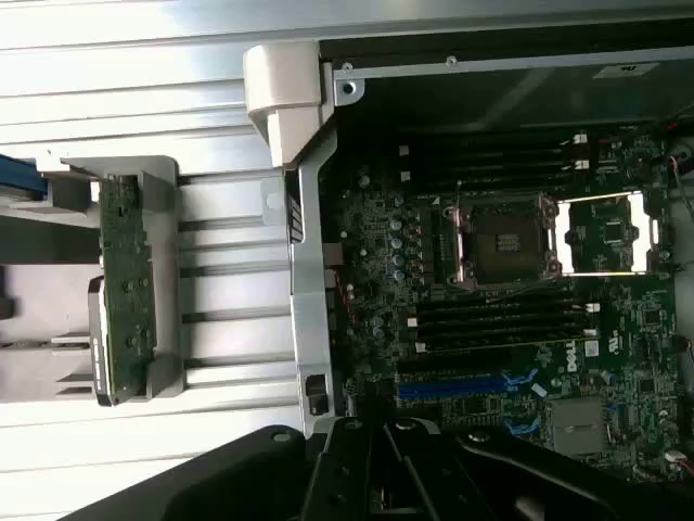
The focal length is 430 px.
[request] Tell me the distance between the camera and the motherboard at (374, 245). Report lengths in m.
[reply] It's roughly 0.353 m from the lens.
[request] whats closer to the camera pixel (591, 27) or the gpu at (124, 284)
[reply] Pixel (591, 27) is closer to the camera.
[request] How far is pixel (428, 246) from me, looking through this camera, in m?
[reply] 0.349 m or so.
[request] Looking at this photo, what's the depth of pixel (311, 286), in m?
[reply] 0.205 m from the camera.
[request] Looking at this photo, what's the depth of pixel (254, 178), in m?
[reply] Maybe 0.369 m.
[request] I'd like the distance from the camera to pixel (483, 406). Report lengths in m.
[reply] 0.357 m from the camera.
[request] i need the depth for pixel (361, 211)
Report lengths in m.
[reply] Looks like 0.353 m.
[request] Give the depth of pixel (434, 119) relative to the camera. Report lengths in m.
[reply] Looks like 0.307 m.
